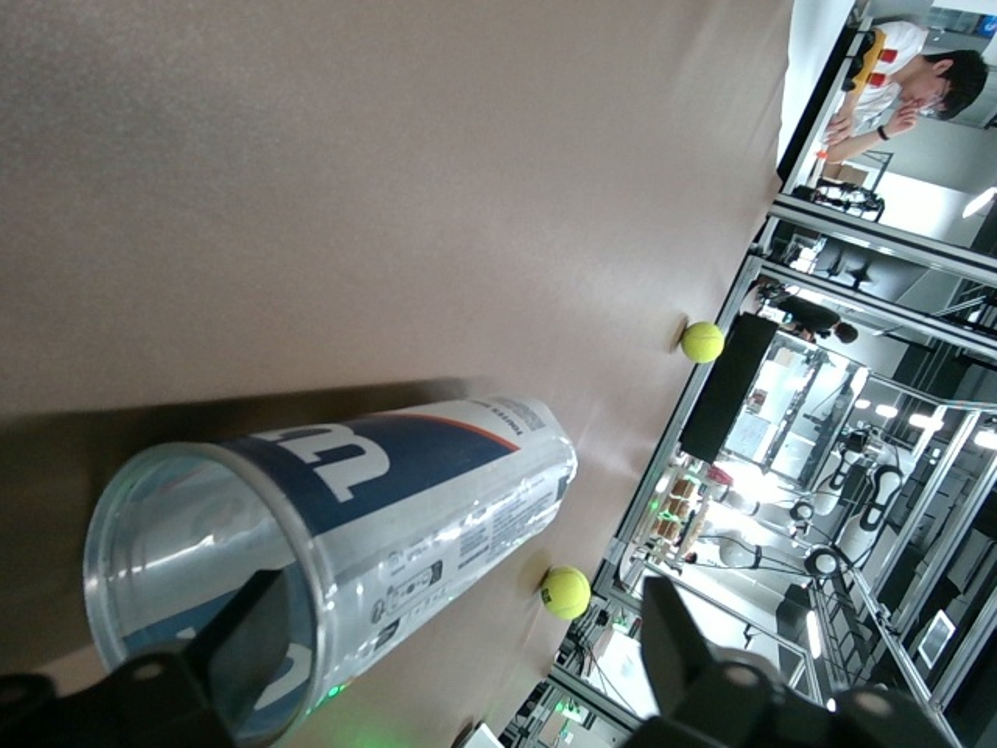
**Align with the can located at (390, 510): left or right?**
Pretty sure it's left.

